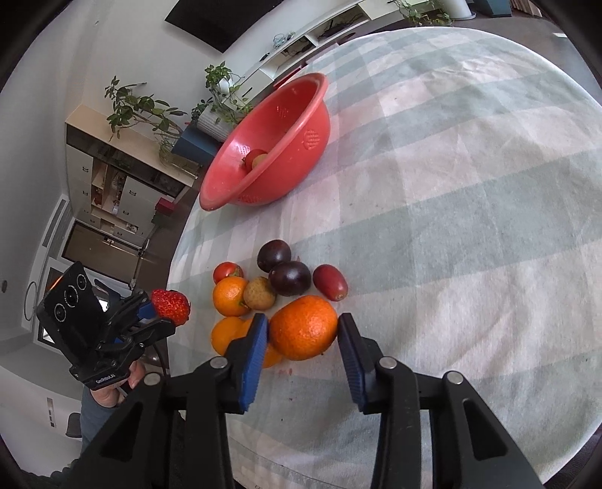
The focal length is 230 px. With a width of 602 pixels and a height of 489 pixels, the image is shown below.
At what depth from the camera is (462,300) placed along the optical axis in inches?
3.73

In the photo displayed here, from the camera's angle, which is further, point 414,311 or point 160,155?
point 160,155

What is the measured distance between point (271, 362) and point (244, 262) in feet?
0.403

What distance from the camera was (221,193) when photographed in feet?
0.825

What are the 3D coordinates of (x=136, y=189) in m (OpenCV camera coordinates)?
(-2.467, -1.082, 2.665)

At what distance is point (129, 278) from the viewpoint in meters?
4.072

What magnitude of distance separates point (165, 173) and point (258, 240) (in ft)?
9.815

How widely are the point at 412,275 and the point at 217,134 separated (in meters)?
2.397

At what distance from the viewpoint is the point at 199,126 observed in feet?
5.961

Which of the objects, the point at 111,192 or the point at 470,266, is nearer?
the point at 470,266

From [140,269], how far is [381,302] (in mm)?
4862

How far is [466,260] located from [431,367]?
5.8 centimetres

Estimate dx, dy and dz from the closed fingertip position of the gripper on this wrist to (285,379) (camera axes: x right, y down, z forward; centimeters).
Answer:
(-1.3, 4.9, 2.3)

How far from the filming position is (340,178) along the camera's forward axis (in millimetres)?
185

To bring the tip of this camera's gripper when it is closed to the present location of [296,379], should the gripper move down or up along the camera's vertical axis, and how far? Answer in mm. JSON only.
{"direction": "down", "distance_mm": 46}

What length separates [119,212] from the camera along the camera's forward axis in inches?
123.09

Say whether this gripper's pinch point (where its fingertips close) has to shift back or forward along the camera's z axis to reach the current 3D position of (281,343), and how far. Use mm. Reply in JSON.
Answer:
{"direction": "back", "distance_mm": 21}

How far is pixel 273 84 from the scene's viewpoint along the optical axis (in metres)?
1.661

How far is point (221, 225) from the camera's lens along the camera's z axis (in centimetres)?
32.2

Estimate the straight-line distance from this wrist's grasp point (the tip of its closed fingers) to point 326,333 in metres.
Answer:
0.024

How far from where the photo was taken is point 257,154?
0.269m

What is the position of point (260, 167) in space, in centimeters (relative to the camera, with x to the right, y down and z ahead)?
(-3.0, -6.8, 15.6)

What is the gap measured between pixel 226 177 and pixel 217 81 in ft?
6.612

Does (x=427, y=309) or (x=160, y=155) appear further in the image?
(x=160, y=155)

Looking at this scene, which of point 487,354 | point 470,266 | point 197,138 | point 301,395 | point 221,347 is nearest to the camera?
point 487,354

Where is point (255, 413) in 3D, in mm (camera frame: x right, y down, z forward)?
(-38, 123, 156)

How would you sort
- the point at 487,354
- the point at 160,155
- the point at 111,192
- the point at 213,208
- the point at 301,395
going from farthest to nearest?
1. the point at 111,192
2. the point at 160,155
3. the point at 213,208
4. the point at 301,395
5. the point at 487,354
